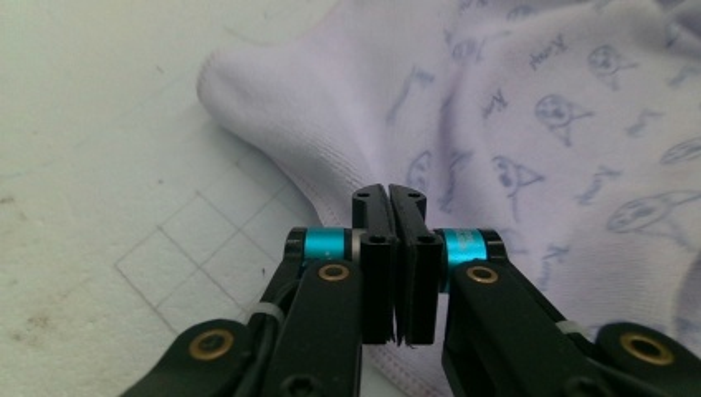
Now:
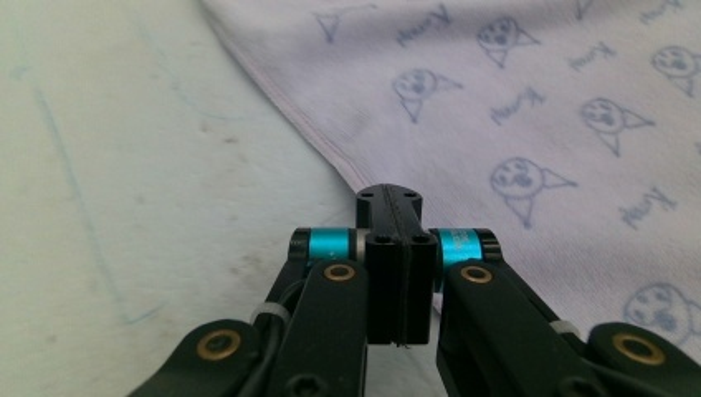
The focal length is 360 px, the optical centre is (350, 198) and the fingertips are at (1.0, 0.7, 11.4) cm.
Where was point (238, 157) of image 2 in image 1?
[17, 217]
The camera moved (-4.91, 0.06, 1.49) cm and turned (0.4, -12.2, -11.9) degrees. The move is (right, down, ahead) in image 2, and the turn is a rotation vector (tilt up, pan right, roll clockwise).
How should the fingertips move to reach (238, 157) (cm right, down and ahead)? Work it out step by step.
Same point in image 1: (17, 217)
Lens distortion: small
Without the rotation = (17, 217) rotated by (-0.4, 12.2, 11.9) degrees = (139, 165)
Parallax in x = 139 - 238 = -99 px
Pixels from centre = 139 - 350 = -211 px
Depth = (focal length * move right - pixels from centre * move ahead) / parallax = (360 * (-4.91) - (-211) * 1.49) / (-99) = (-1767.6 - (-314.39)) / (-99) = -1453.21 / (-99) = 14.7 cm
Right of the camera = (x - centre x) * depth / focal length = (238 - 350) * 14.7 / 360 = -4.6 cm
Down from the camera = (y - centre y) * depth / focal length = (157 - 198) * 14.7 / 360 = -1.7 cm
From the fingertips = (right, down, depth) - fingertips = (-4.6, -1.7, 14.7) - (1.0, 0.7, 11.4) = (-5.6, -2.4, 3.3) cm
Is that point where the fingertips would close? no
